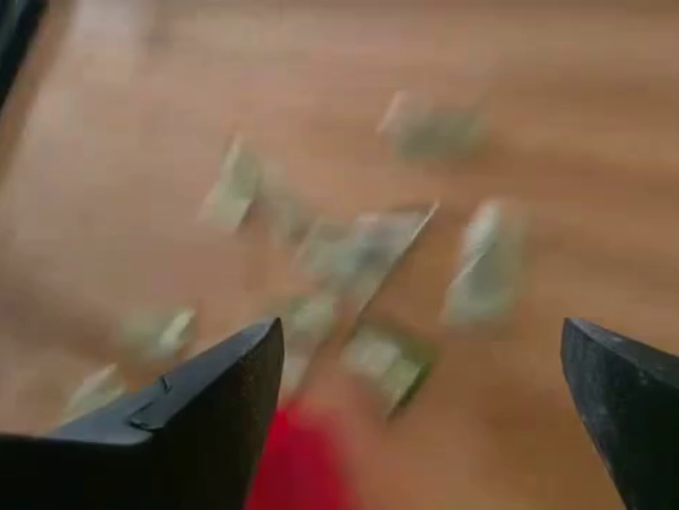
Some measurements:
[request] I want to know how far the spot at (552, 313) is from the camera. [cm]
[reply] About 22.3 centimetres.
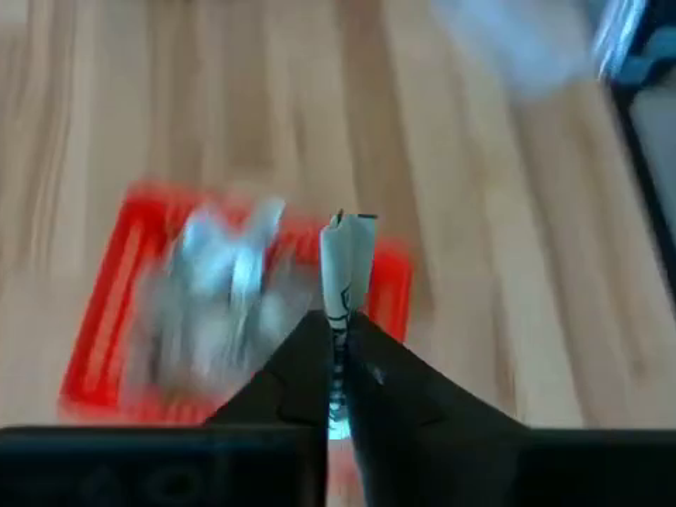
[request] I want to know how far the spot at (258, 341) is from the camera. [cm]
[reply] About 24.6 centimetres.
